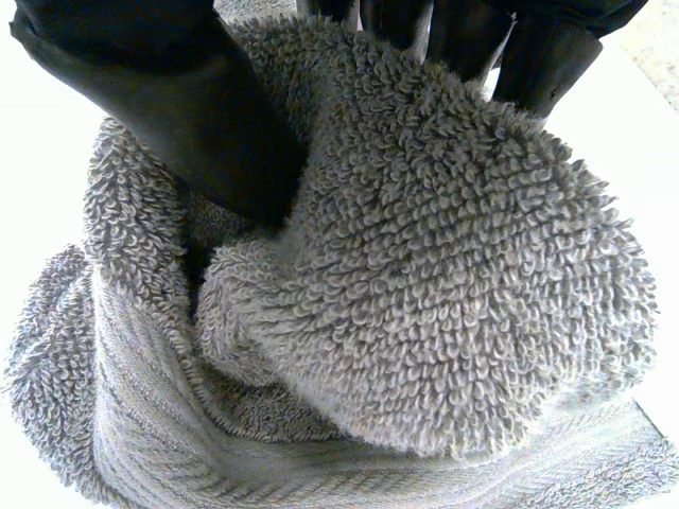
Measured from the camera, the farther of the surface at (638, 103) and the surface at (660, 173) is the surface at (638, 103).
Of the pair the surface at (639, 71) and the surface at (658, 188), the one farther out is the surface at (639, 71).
The surface at (622, 50) lies at roughly 703 millimetres from the camera.
The camera sees the surface at (567, 118) at a depth of 500 millimetres.
In the real scene, the surface at (638, 103) and the surface at (567, 118) are separated by 182 millimetres, point to point.
The surface at (67, 123) lies at roughly 462 millimetres from the camera.
The Euclidean distance from the surface at (622, 50) to the surface at (639, 71) measures 82 millimetres.
